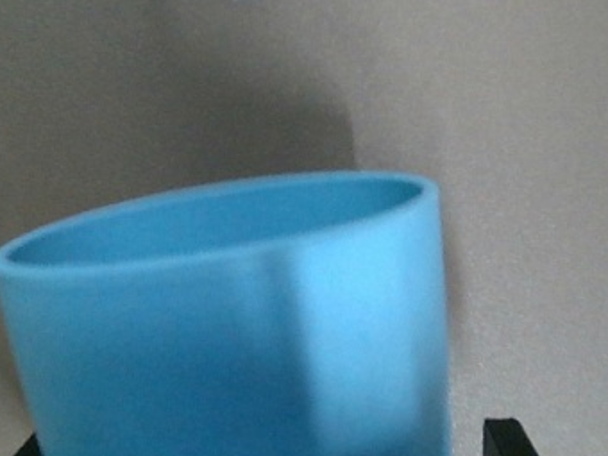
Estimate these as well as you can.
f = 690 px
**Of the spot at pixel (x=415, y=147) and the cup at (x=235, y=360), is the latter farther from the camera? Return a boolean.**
false

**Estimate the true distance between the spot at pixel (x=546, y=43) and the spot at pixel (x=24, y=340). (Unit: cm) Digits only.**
13.3

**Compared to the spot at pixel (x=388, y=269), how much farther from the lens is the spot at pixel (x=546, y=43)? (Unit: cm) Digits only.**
4.9

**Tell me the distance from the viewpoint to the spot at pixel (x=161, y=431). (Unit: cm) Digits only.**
10.8

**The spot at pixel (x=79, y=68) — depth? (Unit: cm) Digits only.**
15.9

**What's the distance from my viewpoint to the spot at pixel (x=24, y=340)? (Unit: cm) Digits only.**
11.8

